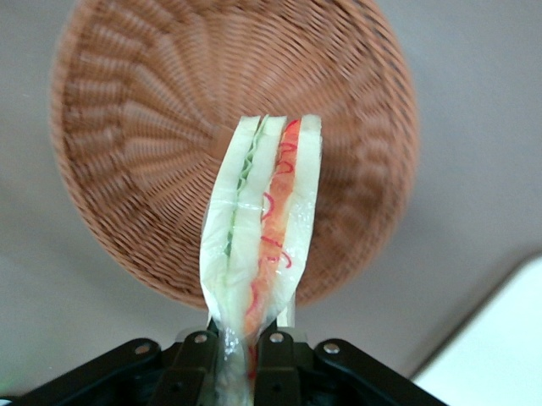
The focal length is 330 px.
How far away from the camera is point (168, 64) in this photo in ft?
0.925

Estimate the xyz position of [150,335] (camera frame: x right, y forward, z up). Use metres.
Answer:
(-0.149, 0.397, -0.156)

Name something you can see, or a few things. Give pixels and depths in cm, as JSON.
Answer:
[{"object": "empty basket", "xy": [127, 127], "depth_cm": 30.5}, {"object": "sandwich", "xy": [262, 229], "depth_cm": 14.0}]

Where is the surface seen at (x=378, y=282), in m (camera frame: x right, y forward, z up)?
(0.104, 0.322, -0.074)

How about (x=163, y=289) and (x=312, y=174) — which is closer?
(x=312, y=174)

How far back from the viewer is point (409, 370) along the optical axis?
0.347 metres

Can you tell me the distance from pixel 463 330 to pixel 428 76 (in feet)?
0.789

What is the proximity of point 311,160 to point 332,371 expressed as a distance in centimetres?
9.4

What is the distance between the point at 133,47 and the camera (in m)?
0.272

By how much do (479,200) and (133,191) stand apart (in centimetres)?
31.8

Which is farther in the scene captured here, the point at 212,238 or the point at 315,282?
the point at 315,282

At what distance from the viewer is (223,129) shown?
0.974 feet

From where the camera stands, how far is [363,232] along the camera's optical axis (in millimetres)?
255

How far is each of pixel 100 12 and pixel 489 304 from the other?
410 mm

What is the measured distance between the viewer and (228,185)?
15.3cm

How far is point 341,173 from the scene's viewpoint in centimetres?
28.1

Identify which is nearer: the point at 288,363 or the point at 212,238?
the point at 288,363

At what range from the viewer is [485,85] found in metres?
0.256
